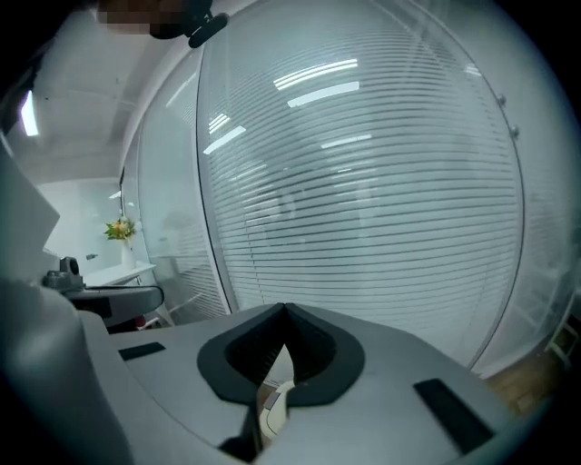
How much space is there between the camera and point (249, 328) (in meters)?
0.064

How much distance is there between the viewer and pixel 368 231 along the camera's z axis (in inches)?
11.17

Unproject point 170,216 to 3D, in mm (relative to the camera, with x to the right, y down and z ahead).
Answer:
(-613, -84, 562)

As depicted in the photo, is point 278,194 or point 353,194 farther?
point 278,194

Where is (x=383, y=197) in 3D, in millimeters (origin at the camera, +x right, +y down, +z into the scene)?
(199, -77, 258)

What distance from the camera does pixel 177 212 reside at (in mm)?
528

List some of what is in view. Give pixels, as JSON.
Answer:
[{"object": "bin", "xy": [271, 412]}]

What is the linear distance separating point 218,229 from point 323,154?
40.6 centimetres

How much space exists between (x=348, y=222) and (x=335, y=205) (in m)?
0.047

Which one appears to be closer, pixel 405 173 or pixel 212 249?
pixel 405 173

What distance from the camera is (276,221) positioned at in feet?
1.189

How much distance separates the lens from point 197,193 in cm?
45.4

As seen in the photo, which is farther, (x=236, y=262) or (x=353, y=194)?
(x=236, y=262)

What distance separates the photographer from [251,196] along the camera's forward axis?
0.376 m

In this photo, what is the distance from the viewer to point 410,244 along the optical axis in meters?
0.251

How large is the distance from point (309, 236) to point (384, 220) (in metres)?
0.179

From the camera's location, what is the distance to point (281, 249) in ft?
1.225

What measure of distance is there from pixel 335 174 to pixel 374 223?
0.458 feet
